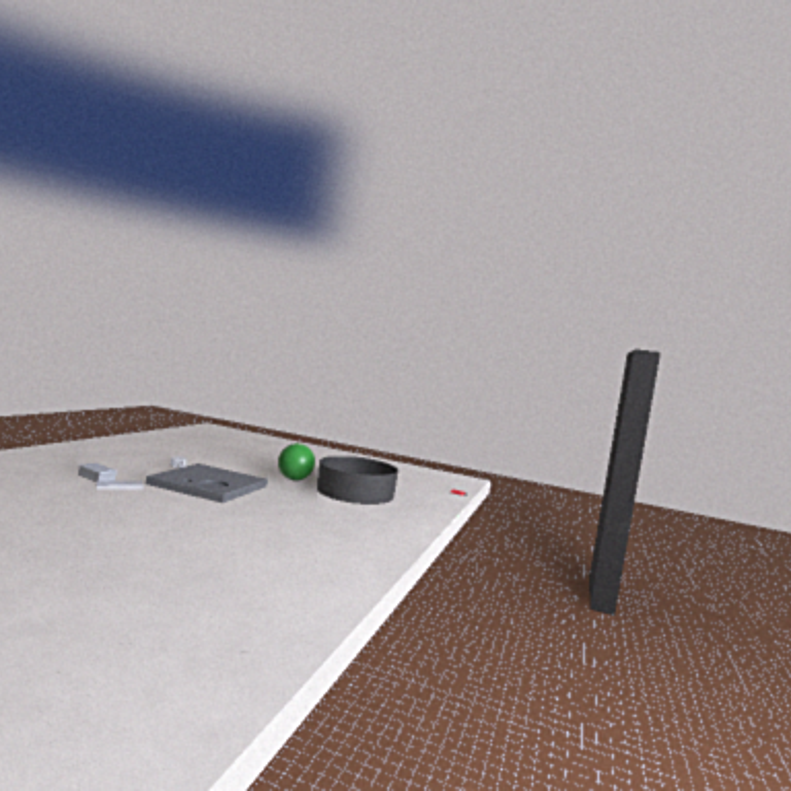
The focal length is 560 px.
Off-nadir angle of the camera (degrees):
85
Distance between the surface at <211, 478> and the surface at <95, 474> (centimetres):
16.5
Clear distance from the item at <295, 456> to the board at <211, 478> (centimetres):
4.4
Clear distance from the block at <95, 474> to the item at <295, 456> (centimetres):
25.7
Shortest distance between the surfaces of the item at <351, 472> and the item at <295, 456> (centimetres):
1.5
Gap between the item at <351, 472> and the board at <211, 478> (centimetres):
8.4
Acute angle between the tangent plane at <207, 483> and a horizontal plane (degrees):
2
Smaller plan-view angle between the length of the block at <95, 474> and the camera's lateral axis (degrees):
30
